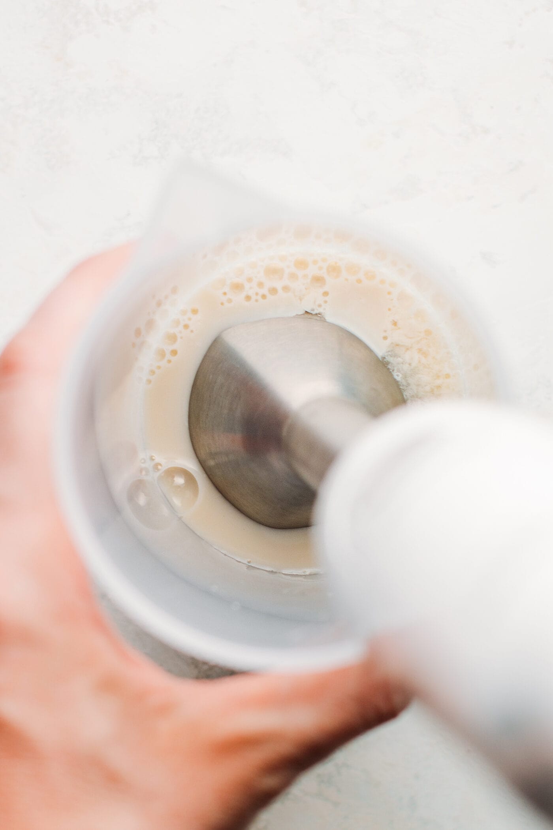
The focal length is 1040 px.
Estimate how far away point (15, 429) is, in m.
0.26
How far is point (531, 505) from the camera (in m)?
0.15
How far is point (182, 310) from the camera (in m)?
0.25
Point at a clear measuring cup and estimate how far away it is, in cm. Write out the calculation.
Pixel: (118, 443)
Endpoints: (151, 630), (313, 215)
Size in pixels = sqrt((313 - 151)**2 + (630 - 215)**2) = 445 px
True size ~ 9.8 cm
Distance = focal length * true size / size in pixels = 1040 * 9.8 / 445 = 22.9 cm
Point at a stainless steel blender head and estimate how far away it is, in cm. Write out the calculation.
Pixel: (283, 412)
Endpoints: (223, 495), (342, 329)
Size in pixels = sqrt((342 - 223)**2 + (495 - 329)**2) = 204 px
True size ~ 4.8 cm
Distance = focal length * true size / size in pixels = 1040 * 4.8 / 204 = 24.5 cm
